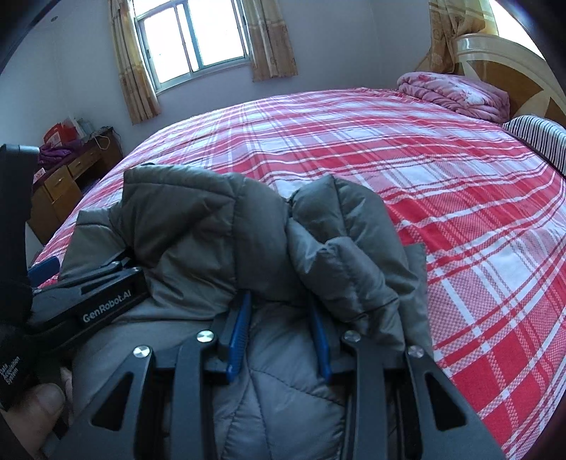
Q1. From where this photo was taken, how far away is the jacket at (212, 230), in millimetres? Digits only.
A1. 120

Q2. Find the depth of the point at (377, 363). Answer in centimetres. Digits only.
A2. 6.3

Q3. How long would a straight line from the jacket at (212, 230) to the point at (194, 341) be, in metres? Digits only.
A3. 0.063

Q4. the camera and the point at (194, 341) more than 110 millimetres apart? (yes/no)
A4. no

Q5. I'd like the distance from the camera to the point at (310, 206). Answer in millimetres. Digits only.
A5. 133

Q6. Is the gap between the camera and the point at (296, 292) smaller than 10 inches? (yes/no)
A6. yes

